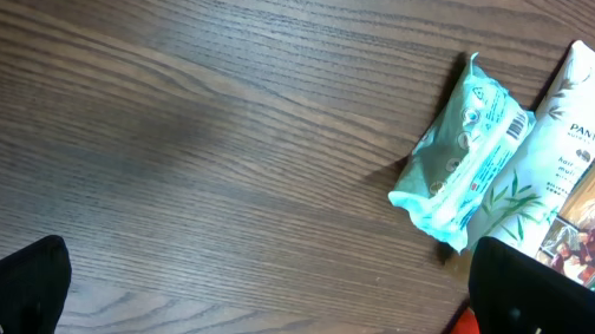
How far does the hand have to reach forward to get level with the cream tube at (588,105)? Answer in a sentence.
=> Looking down the gripper's axis, the fingertips are behind the cream tube at (588,105) by 0.192 m.
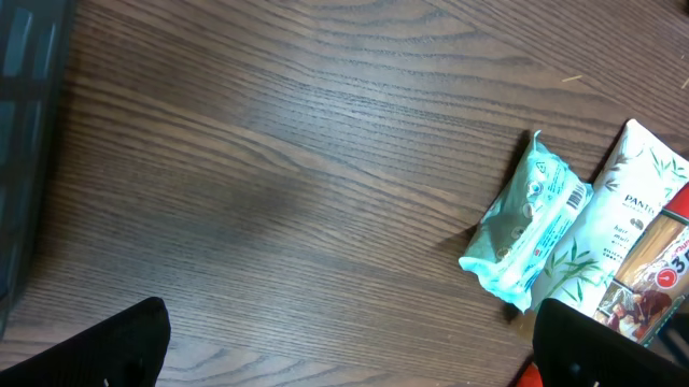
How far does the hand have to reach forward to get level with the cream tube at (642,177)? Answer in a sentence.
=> Looking down the gripper's axis, the fingertips are behind the cream tube at (642,177) by 0.194 m.
